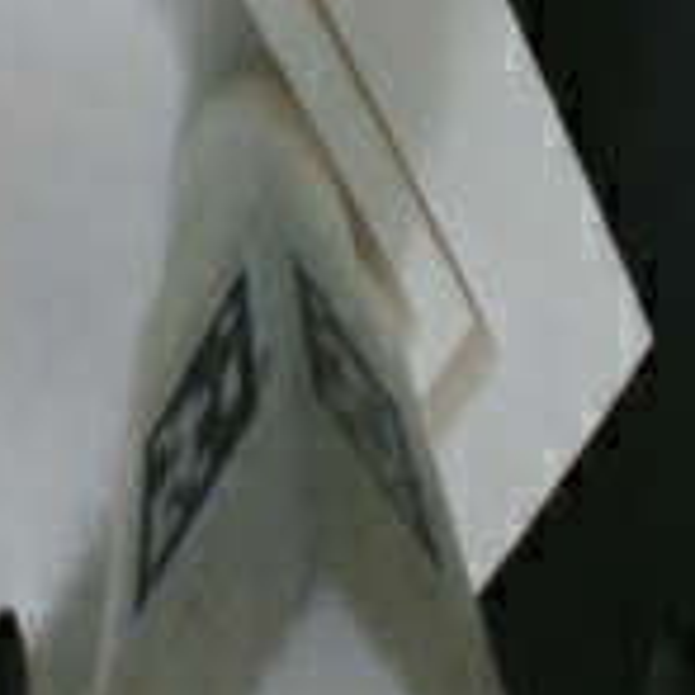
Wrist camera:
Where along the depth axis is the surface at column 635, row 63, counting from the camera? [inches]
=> approximately 5.9 in
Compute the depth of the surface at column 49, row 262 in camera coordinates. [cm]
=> approximately 13.8 cm
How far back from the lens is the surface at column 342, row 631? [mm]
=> approximately 57 mm
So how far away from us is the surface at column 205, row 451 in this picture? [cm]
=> approximately 8.0 cm
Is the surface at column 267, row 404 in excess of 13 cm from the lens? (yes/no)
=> no
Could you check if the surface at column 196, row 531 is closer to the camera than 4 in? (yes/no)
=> yes
